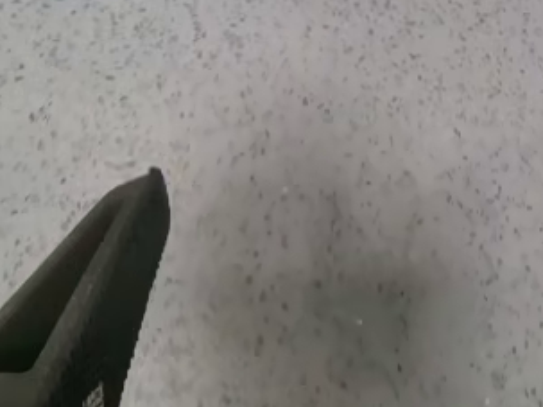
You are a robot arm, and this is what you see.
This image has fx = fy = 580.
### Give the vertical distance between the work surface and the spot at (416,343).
0.0 centimetres

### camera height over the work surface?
26.2 centimetres

